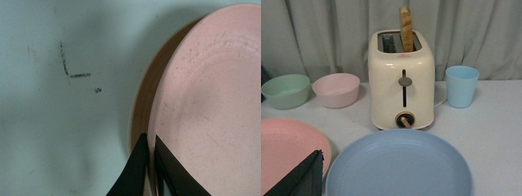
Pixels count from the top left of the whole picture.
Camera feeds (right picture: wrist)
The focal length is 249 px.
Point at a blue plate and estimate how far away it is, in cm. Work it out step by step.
Pixel: (399, 183)
Edges: (325, 185), (471, 185)
Size in pixels = 471 − 325 = 146 px
Actual size ≈ 22.4 cm
Distance from the camera = focal length × actual size / size in pixels = 249 × 22.4 / 146 = 38.2 cm
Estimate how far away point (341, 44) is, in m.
0.65
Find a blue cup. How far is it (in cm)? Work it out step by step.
Pixel: (462, 85)
Edges: (462, 65), (462, 108)
Size in pixels = 108 − 65 = 43 px
Actual size ≈ 10.6 cm
Distance from the camera = focal length × actual size / size in pixels = 249 × 10.6 / 43 = 61.4 cm
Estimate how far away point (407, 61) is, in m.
0.45
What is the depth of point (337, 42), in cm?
65.6
